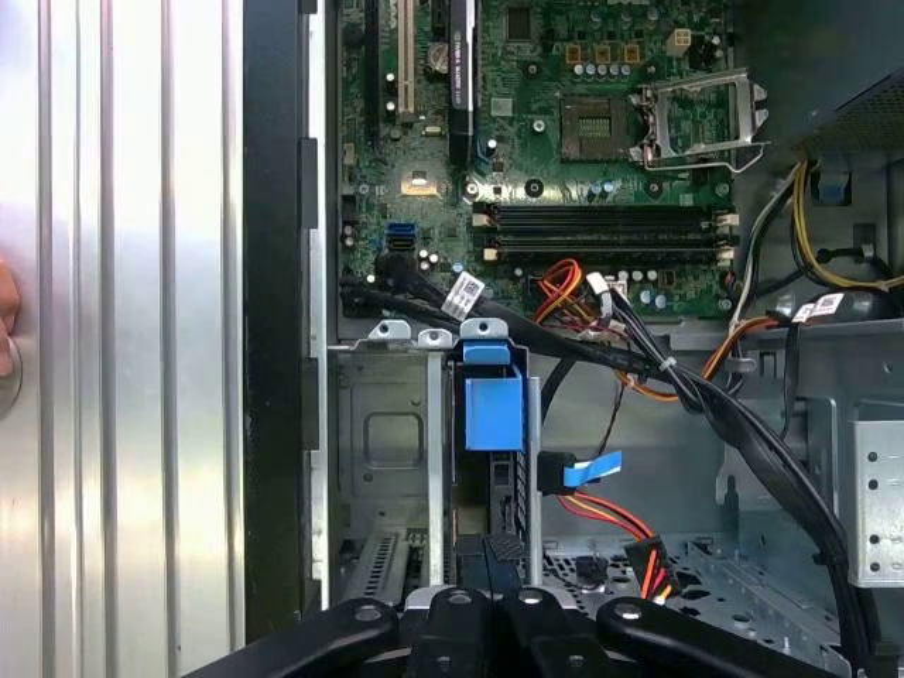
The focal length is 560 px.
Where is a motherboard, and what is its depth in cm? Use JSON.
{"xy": [500, 119], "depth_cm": 34.7}
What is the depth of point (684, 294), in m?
0.347
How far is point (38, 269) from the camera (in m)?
0.359
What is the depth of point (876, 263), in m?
0.356
